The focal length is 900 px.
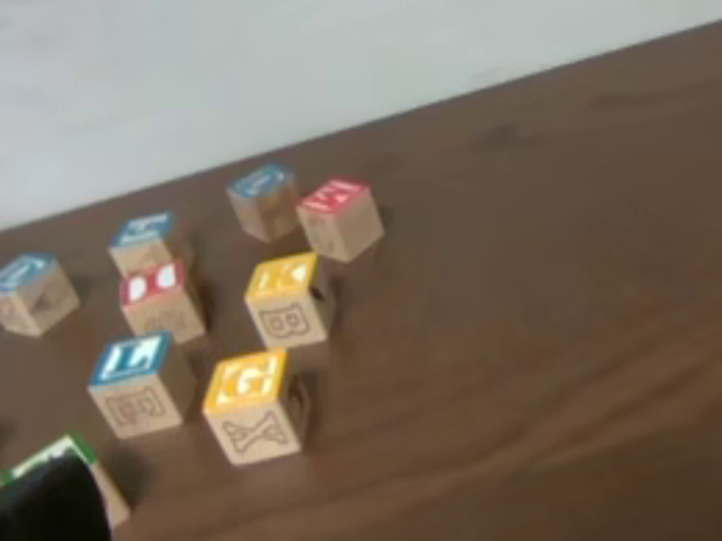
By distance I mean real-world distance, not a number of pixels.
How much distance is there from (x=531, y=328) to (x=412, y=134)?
9.21 inches

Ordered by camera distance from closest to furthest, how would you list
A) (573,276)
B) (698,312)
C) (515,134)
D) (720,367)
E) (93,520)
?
(93,520) < (720,367) < (698,312) < (573,276) < (515,134)

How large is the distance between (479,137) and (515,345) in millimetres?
208

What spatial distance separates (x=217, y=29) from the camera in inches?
23.19

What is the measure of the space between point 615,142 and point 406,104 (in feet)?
0.56

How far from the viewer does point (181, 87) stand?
60.8cm

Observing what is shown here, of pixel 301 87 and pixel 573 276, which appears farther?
pixel 301 87

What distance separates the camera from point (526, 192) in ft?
1.59

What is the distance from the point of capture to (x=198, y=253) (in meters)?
0.54

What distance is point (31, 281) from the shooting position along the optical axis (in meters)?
0.51

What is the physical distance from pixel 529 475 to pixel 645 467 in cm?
4.2

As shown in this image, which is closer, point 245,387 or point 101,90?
point 245,387

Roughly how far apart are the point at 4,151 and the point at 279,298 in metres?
0.29

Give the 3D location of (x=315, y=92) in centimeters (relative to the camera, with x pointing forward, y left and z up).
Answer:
(61.4, 2.8, 11.9)

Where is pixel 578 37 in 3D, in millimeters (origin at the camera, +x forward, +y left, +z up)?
(602, -151, 162)

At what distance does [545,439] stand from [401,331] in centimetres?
10.4

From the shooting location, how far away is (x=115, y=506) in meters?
0.38

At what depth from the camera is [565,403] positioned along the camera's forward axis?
34.7 centimetres

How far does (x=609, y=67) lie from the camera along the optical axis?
589 mm

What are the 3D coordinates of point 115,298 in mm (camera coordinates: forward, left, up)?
(527, 129, -14)

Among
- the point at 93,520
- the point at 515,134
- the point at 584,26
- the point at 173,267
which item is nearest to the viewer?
the point at 93,520

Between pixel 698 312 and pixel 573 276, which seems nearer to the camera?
pixel 698 312

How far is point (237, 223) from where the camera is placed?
0.56 meters
